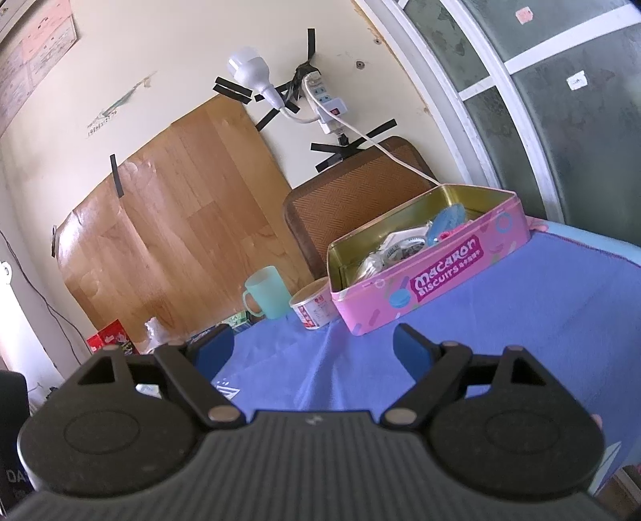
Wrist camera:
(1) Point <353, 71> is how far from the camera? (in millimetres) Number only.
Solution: 650
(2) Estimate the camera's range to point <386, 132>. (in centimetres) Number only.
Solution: 68.5
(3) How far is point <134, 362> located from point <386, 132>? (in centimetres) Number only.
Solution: 73.9
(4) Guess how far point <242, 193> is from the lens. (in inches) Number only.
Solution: 27.7
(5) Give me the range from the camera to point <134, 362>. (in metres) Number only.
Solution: 0.078
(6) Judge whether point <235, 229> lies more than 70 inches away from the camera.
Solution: no
